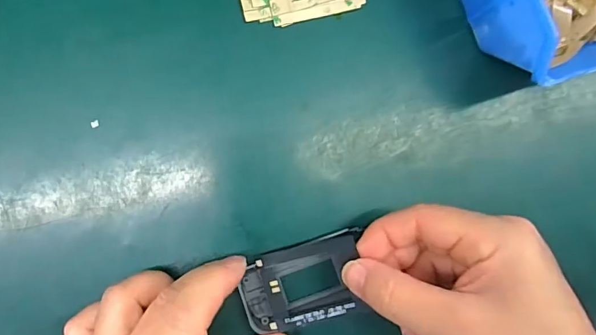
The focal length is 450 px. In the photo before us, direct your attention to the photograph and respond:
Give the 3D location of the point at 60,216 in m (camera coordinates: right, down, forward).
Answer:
(-0.131, 0.027, 0.235)

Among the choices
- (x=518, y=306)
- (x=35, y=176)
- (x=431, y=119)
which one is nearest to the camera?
(x=518, y=306)

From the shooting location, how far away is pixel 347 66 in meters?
0.262

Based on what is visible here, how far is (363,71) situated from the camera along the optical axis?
26.3 centimetres

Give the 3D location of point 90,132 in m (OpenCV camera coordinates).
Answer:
(-0.118, -0.020, 0.239)

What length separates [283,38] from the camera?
25.6cm

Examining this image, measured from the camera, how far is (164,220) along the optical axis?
24.6 centimetres

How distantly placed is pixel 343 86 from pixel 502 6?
8.9cm

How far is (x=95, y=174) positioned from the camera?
0.785 ft

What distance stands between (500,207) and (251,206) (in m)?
0.142

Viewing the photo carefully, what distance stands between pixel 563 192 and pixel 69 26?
305 millimetres

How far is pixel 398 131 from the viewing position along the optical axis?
266 millimetres

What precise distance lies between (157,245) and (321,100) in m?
0.123

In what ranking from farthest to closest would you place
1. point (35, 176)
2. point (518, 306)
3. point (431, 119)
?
point (431, 119) → point (35, 176) → point (518, 306)

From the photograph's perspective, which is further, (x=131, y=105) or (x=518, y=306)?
(x=131, y=105)

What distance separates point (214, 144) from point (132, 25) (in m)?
0.085

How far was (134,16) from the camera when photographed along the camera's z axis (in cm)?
24.5

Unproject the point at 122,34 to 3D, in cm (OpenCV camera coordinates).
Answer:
(-10.2, -7.7, 24.4)

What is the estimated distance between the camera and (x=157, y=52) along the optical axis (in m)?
0.246

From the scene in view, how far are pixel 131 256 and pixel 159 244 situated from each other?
0.016 metres

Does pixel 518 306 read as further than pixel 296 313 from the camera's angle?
No

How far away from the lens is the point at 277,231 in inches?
10.18
